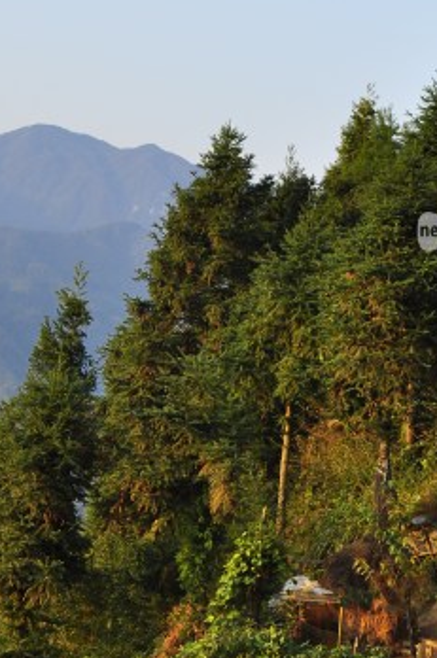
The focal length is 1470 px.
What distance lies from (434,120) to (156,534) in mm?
10108

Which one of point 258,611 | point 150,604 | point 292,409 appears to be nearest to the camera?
point 258,611

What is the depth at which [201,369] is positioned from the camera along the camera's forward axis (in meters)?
28.6

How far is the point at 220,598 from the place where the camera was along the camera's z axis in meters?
20.0

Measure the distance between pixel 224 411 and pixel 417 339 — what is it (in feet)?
15.3

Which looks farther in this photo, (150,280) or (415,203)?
(150,280)

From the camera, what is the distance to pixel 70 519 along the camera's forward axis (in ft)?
72.0

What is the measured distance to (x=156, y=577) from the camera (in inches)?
981

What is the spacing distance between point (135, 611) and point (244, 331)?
676 centimetres

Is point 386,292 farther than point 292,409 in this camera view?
No

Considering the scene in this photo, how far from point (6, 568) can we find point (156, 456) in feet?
17.2

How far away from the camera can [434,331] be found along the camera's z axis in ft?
80.6

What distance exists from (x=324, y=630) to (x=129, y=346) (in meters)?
8.44

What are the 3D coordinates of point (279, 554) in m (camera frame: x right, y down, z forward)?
(0.82, 3.07, 20.19)

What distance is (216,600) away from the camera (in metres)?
20.2

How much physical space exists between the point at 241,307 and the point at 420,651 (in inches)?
380

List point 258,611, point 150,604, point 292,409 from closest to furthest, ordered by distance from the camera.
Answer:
point 258,611 < point 150,604 < point 292,409

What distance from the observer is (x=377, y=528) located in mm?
23730

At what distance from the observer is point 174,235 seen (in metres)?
33.2

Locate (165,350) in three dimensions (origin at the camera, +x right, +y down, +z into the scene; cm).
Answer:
(-111, 45, 3080)

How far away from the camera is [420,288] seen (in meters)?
23.9

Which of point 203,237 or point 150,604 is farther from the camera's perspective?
point 203,237

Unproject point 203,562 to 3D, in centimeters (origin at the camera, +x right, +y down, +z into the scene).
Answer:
(-25, 382, 2434)
